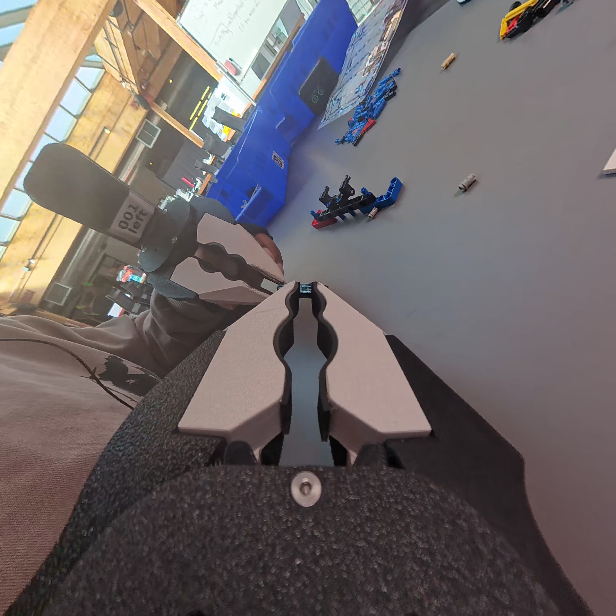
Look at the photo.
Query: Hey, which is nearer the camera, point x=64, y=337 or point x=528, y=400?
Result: point x=528, y=400
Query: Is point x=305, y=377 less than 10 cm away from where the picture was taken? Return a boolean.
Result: false
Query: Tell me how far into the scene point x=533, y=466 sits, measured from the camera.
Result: roughly 9.4 cm
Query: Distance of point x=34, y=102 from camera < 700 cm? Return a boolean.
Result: true
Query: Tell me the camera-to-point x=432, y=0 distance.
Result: roughly 35.3 cm
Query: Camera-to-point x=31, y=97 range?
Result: roughly 366.2 cm
